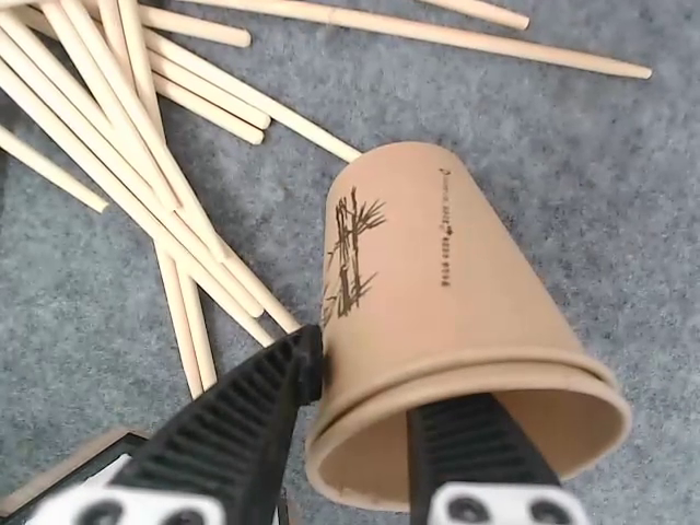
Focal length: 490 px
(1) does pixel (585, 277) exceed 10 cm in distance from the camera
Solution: Yes.
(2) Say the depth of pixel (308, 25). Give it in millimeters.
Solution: About 177 mm from the camera.
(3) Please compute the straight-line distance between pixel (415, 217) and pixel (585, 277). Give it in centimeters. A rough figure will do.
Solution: Around 11 cm, point to point.
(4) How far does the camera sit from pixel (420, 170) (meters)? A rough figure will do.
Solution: Around 0.15 m.
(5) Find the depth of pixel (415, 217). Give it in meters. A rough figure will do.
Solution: Somewhere near 0.13 m.
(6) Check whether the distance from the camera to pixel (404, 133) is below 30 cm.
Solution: Yes.
